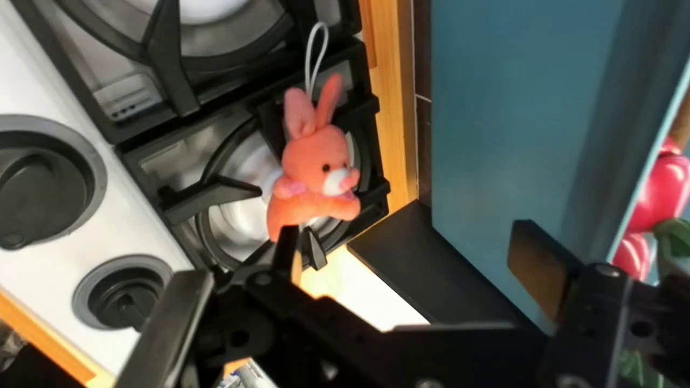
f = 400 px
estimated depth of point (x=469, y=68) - 20 centimetres
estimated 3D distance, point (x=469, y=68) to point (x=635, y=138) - 8 centimetres
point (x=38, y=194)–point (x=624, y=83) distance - 21 centimetres
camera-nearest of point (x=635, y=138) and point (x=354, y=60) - point (x=635, y=138)
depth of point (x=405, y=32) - 25 centimetres
